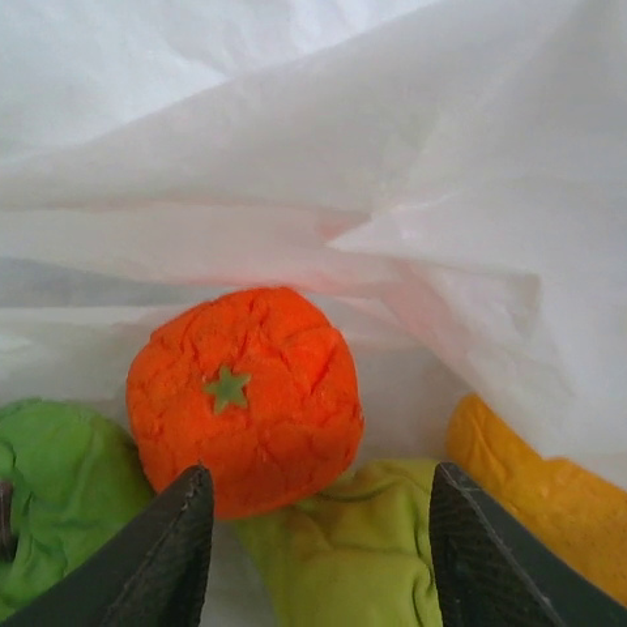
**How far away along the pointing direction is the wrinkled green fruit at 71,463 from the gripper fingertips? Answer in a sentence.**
Projected onto the approach axis, the distance from the fingertips to the wrinkled green fruit at 71,463 comes to 0.7 in.

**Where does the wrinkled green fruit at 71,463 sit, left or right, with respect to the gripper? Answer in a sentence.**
Measured against the claw, the wrinkled green fruit at 71,463 lies left.

